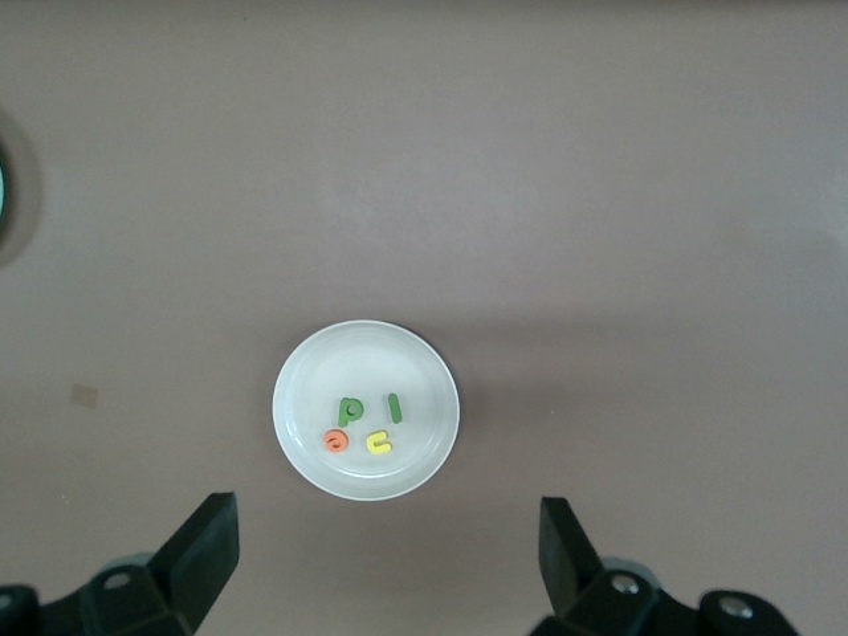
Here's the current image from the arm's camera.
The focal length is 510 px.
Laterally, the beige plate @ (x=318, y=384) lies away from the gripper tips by 4.1 in to the left.
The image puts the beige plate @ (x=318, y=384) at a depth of 22.1 in.
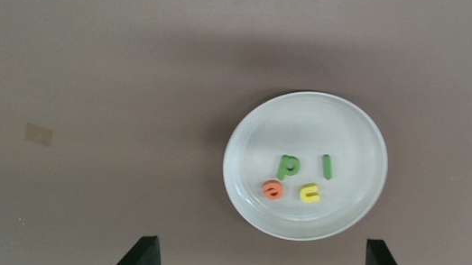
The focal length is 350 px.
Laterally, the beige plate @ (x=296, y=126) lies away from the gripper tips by 0.9 in to the right.
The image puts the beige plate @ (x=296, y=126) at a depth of 16.9 in.
